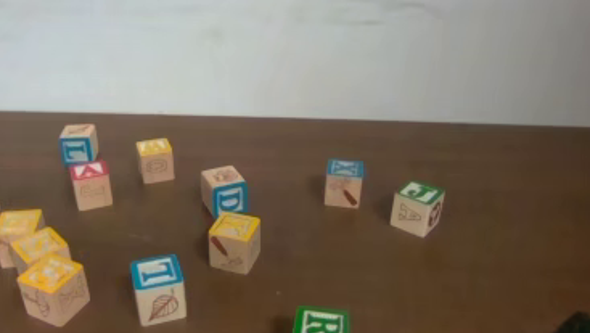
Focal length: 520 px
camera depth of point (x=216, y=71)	61.6 cm.
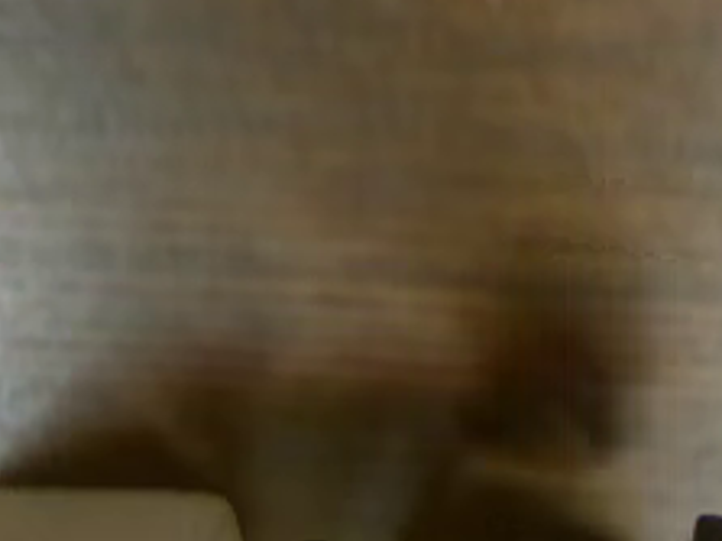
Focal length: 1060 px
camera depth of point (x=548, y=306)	9.8 cm.
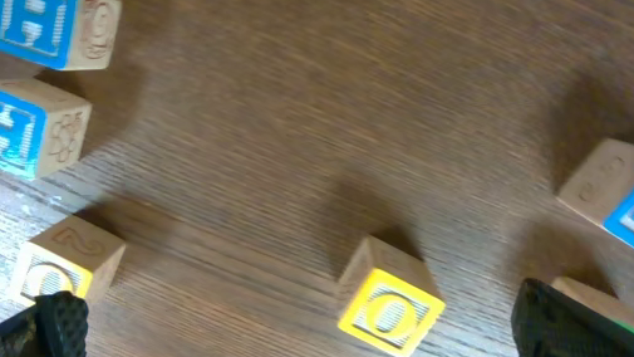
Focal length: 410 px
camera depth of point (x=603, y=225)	14.7 cm.
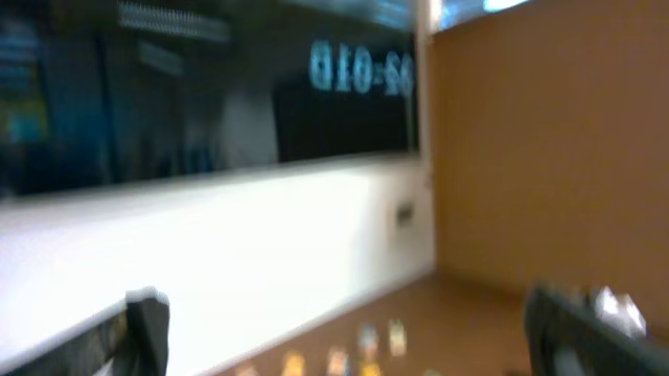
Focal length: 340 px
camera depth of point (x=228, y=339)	72.9 cm.
